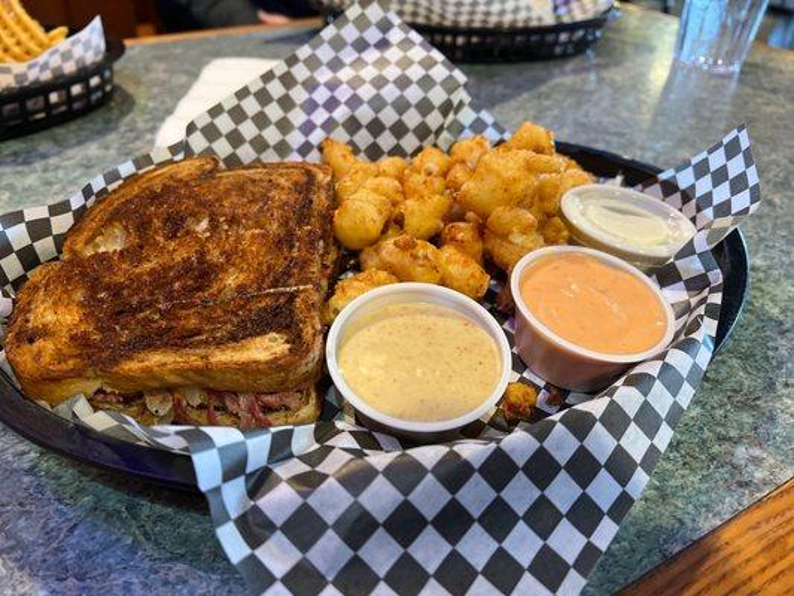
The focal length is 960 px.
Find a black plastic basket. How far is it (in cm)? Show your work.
Position in the image: (514, 39)
Endpoints: (329, 21), (598, 39)
Apparent span = sqrt((598 - 329)**2 + (39 - 21)**2) = 270 px
True span ~ 19.3 cm
Depth = focal length * true span / apparent span = 960 * 19.3 / 270 = 68.6 cm
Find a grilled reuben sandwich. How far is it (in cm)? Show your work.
Position in the image: (185, 297)
Endpoints: (12, 365), (331, 243)
Apparent span = sqrt((331 - 12)**2 + (365 - 243)**2) = 342 px
True span ~ 13.4 cm
Depth = focal length * true span / apparent span = 960 * 13.4 / 342 = 37.6 cm
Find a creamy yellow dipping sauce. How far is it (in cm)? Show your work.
Position in the image: (419, 362)
Endpoints: (338, 352), (501, 373)
Apparent span = sqrt((501 - 338)**2 + (373 - 352)**2) = 164 px
True span ~ 6.3 cm
Depth = focal length * true span / apparent span = 960 * 6.3 / 164 = 36.9 cm
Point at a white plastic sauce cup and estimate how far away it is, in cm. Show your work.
Position in the image: (413, 298)
Endpoints: (337, 318), (498, 400)
Apparent span = sqrt((498 - 337)**2 + (400 - 318)**2) = 181 px
True span ~ 7.2 cm
Depth = focal length * true span / apparent span = 960 * 7.2 / 181 = 38.2 cm
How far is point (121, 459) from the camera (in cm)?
31.7
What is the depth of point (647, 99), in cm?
66.8
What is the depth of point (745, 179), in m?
0.437
